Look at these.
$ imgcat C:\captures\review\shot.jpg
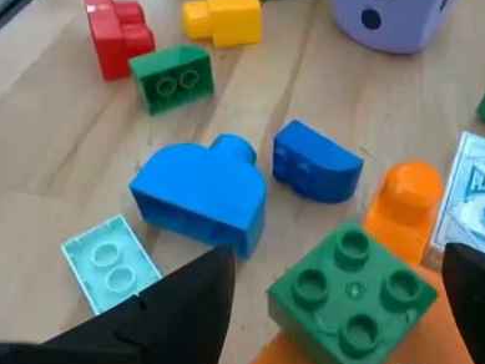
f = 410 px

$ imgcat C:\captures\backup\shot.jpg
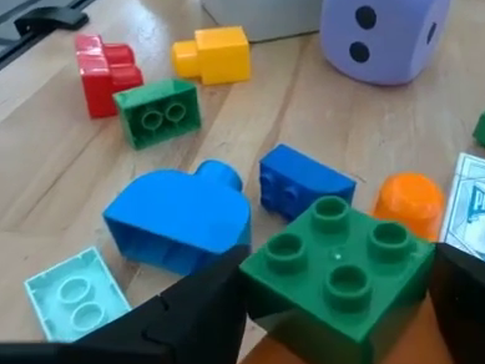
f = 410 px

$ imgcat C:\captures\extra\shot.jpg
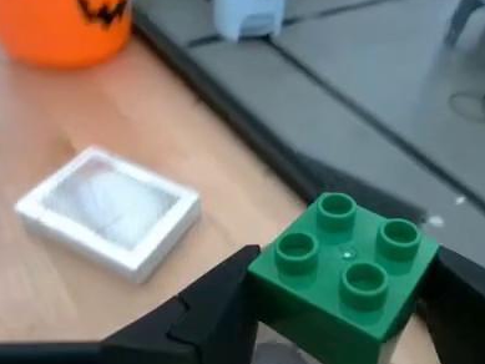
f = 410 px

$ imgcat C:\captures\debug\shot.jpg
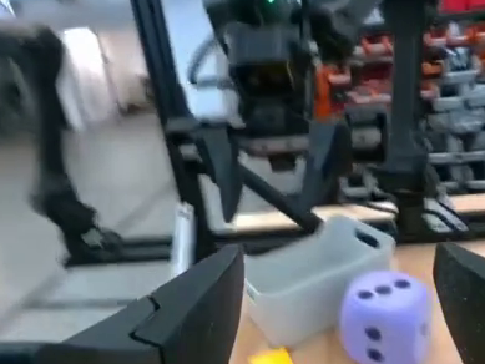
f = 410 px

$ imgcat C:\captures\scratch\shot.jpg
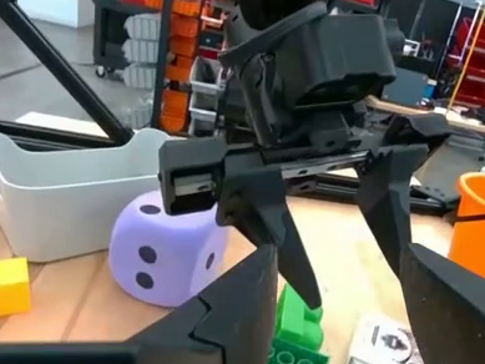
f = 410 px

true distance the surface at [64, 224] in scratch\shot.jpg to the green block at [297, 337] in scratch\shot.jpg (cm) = 22.9
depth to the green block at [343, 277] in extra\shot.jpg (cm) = 7.8
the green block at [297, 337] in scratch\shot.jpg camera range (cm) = 31.3
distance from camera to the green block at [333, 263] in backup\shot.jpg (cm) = 8.6
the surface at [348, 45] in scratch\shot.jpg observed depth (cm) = 19.1
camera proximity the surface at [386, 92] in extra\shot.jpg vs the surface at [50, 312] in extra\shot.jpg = surface at [50, 312] in extra\shot.jpg
